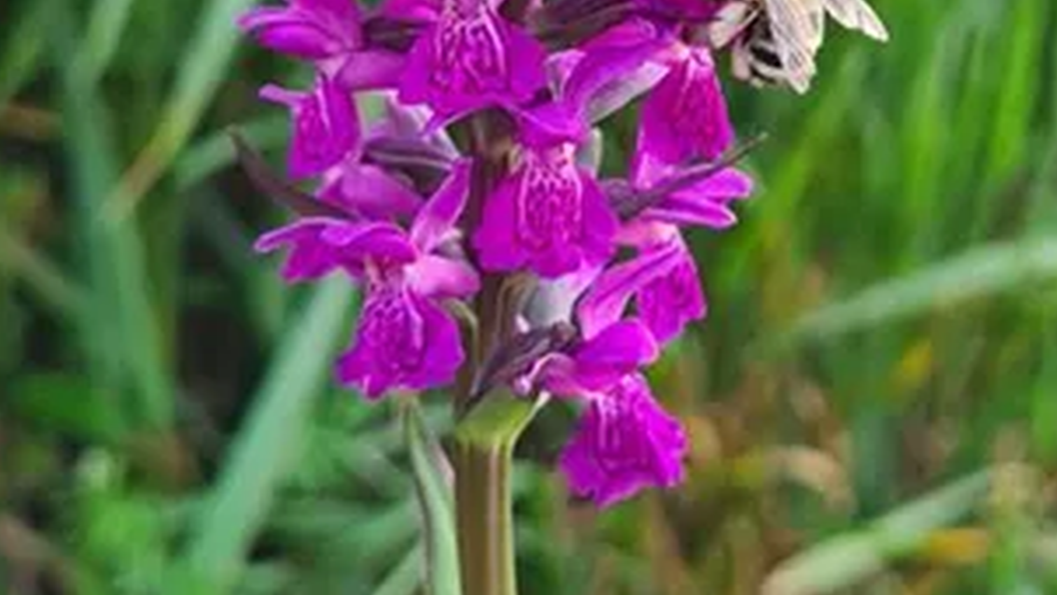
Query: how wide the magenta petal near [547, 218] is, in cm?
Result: 1.0 centimeters
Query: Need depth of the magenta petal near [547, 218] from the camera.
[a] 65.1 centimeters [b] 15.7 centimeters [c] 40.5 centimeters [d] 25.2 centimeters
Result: d
